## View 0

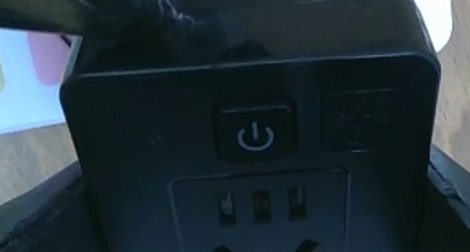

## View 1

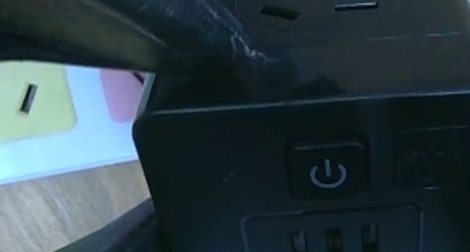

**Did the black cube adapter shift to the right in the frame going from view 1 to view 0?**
No.

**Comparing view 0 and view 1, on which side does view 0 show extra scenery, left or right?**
Right.

